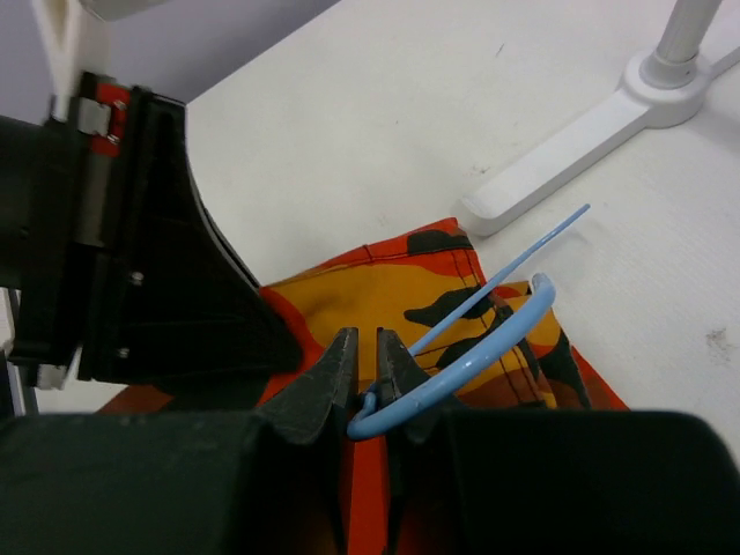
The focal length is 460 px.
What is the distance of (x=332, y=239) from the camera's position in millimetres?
371

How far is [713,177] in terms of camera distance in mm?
311

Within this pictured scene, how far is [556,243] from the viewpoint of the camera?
1.052 feet

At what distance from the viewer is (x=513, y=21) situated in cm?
42.0

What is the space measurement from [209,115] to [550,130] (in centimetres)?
33.5

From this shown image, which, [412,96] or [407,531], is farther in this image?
[412,96]

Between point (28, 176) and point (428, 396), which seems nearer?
point (428, 396)

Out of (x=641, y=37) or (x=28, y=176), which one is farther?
(x=641, y=37)

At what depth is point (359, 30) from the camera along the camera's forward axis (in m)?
0.470

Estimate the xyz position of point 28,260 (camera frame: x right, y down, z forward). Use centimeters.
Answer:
(-9.9, -0.4, 13.2)

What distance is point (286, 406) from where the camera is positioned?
8.3 centimetres

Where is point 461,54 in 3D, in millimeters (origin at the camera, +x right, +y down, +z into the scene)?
(89, -204, 419)

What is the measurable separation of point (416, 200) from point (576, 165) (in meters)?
0.119

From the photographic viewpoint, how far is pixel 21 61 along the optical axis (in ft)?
1.392

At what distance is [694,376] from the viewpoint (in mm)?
265

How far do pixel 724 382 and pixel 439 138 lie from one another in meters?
0.261

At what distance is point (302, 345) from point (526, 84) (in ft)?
1.032
